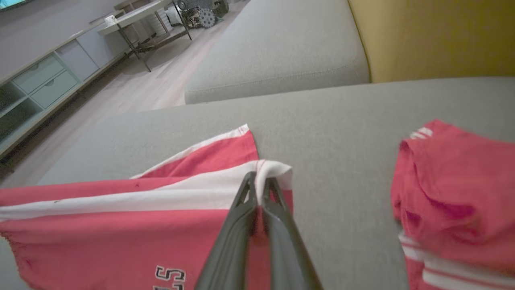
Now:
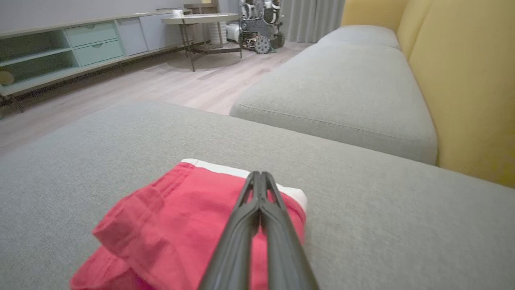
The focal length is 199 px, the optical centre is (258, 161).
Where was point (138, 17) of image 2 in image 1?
[75, 39]
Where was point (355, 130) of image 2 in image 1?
[289, 77]
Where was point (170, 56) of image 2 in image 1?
[123, 65]
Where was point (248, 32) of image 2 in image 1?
[189, 10]
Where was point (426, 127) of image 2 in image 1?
[352, 51]
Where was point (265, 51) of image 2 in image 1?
[212, 23]
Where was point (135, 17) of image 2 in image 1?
[72, 40]
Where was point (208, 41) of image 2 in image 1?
[154, 34]
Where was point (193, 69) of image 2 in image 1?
[148, 69]
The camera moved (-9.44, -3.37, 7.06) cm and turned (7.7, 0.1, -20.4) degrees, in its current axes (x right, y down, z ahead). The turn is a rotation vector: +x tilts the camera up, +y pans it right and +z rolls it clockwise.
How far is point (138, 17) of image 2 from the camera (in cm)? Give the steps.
In image 1: (75, 39)
Lens distortion: too large to triangulate
Depth: about 188.5 cm
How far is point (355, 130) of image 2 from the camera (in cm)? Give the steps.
In image 1: (289, 77)
Lens distortion: small
With the camera's turn undone = (289, 77) rotated by (-7.7, -0.1, 20.4) degrees = (309, 122)
Parallax in x = 309 - 355 = -46 px
Pixels from centre = 309 - 258 = 51 px
Depth = (focal length * move right - pixels from centre * move ahead) / parallax = (199 * (-9.44) - 51 * 7.06) / (-46) = (-1878.56 - 360.06) / (-46) = -2238.62 / (-46) = 48.7 cm
